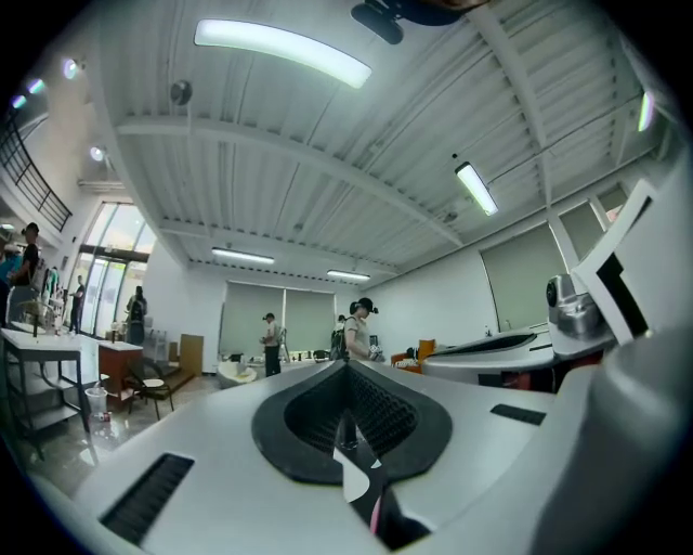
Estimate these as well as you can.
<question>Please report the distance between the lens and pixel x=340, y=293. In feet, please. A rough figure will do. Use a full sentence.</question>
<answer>Pixel x=340, y=293 sits 18 feet from the camera.</answer>
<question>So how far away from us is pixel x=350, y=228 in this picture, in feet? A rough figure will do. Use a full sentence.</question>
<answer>The camera sees pixel x=350, y=228 at a depth of 10 feet.</answer>
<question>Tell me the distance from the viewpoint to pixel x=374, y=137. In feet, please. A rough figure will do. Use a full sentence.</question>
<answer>Pixel x=374, y=137 lies at roughly 4 feet from the camera.</answer>
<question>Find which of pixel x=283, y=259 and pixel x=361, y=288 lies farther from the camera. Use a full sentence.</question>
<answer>Comparing pixel x=283, y=259 with pixel x=361, y=288, the object at greater depth is pixel x=361, y=288.</answer>
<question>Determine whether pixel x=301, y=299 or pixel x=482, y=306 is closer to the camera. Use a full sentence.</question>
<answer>In this photo, of pixel x=301, y=299 and pixel x=482, y=306, the one closer to the camera is pixel x=482, y=306.</answer>
